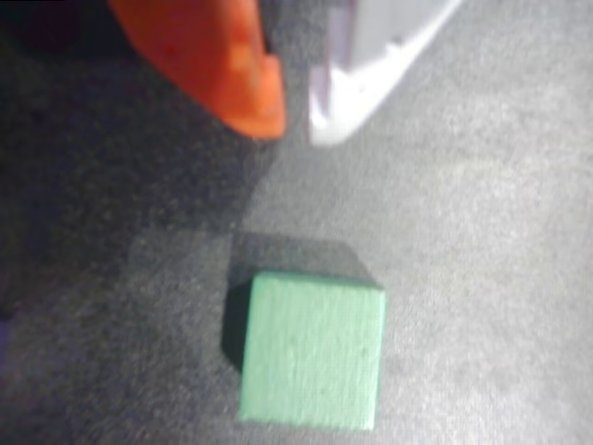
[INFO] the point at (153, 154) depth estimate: 3.4 in
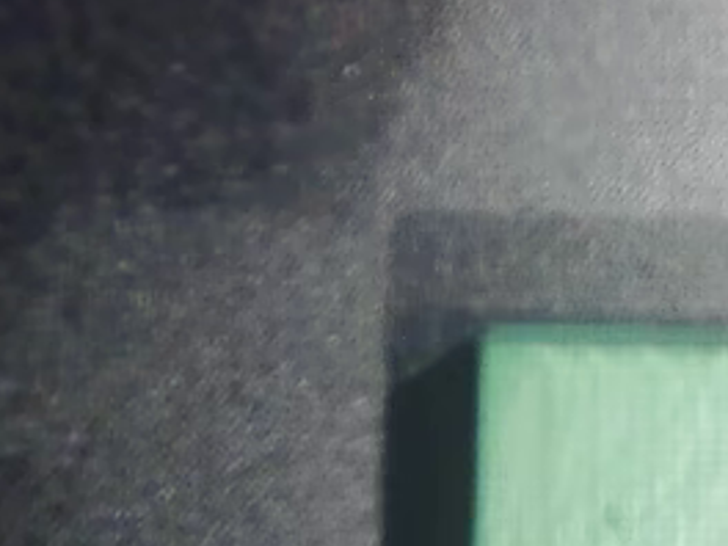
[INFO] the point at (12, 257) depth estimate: 3.6 in
